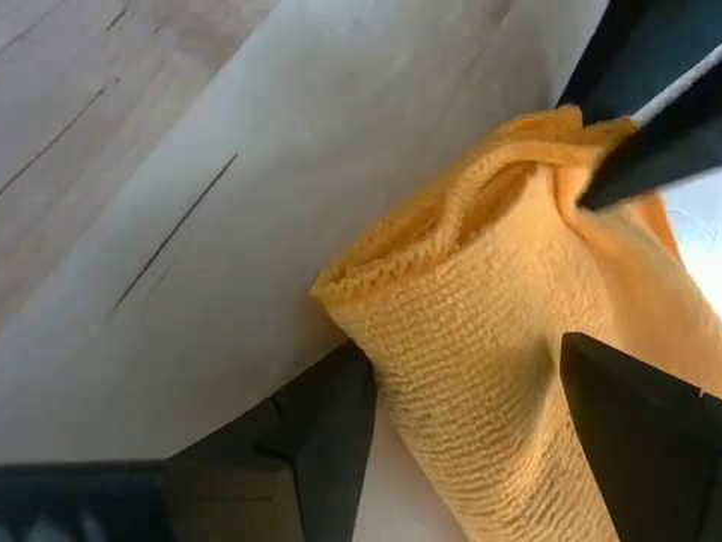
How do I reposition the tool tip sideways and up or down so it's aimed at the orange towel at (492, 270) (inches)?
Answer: right by 0.1 in and up by 0.7 in
